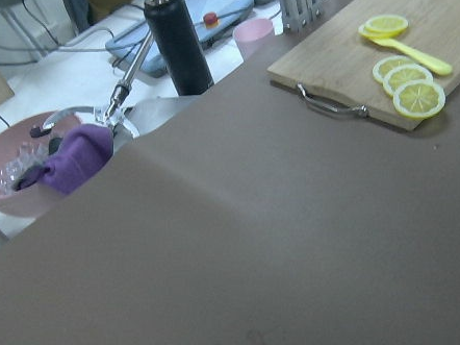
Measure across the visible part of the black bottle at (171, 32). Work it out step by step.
Real size ≈ 6.8 cm
Endpoints: (154, 40), (191, 25)
Size in pixels = √((191 - 154)² + (40 - 25)²) = 40 px
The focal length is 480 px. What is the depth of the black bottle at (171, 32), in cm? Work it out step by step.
Depth = focal length · real size / size in pixels = 480 · 6.8 / 40 = 81.6 cm
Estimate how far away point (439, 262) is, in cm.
43.9
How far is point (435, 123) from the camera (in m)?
0.558
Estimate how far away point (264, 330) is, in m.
0.437
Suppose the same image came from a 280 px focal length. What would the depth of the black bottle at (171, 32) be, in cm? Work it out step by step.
Depth = focal length · real size / size in pixels = 280 · 6.8 / 40 = 47.6 cm
